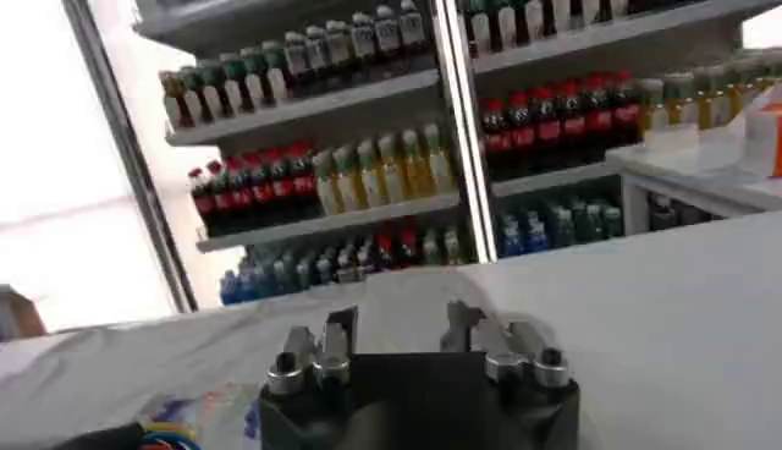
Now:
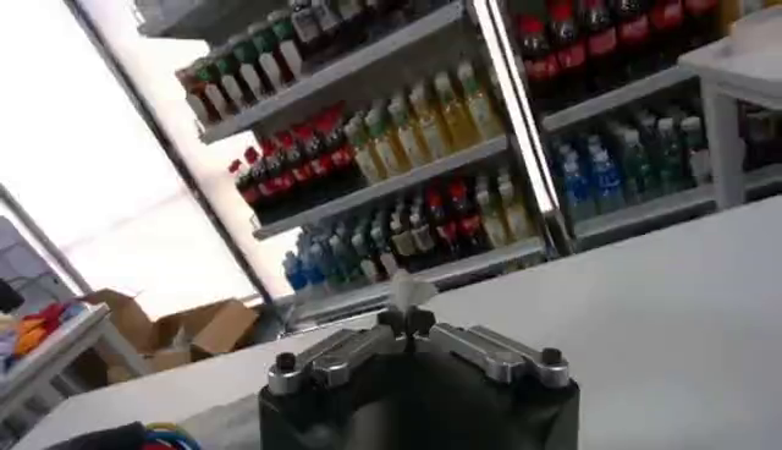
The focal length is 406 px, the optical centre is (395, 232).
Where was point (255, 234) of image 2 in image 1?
[199, 245]
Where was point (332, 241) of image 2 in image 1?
[277, 266]
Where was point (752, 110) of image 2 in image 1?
[658, 210]
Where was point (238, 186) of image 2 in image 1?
[193, 194]
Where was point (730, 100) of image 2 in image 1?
[643, 197]
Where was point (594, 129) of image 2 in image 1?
[533, 206]
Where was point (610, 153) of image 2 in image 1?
[545, 226]
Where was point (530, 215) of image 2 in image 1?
hidden
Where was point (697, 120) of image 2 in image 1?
[617, 210]
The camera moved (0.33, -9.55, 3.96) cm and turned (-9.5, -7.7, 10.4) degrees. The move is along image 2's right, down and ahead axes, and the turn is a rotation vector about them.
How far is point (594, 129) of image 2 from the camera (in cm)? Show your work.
In image 1: (533, 206)
Lens distortion: small
Without the rotation = (533, 206) rotated by (9.5, 7.7, -10.4) degrees = (588, 101)
Disparity in y = 101 - 129 = -28 px
Pixels from centre = 101 - 232 = -131 px
Depth = (focal length × move down - pixels from centre × move ahead) / disparity = (406 × (-9.55) - (-131) × 3.96) / (-28) = (-3877.3 - (-518.76)) / (-28) = -3358.54 / (-28) = 119.9 cm
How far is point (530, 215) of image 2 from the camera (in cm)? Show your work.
In image 1: hidden, so can't triangulate
Depth by eye ≈ 120.5 cm
